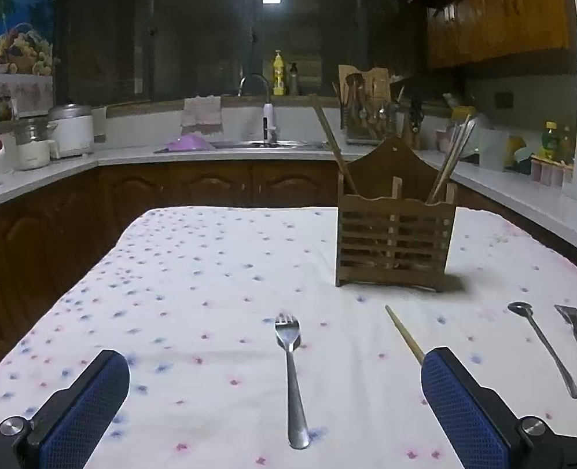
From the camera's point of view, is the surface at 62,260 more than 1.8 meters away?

no

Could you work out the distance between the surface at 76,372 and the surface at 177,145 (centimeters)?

approx. 148.7 centimeters

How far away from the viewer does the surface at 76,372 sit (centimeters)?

approx. 26.2 centimeters

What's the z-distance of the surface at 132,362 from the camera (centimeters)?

approx. 28.6 centimeters

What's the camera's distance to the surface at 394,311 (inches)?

approx. 15.2 inches

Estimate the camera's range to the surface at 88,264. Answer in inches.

approx. 55.1 inches

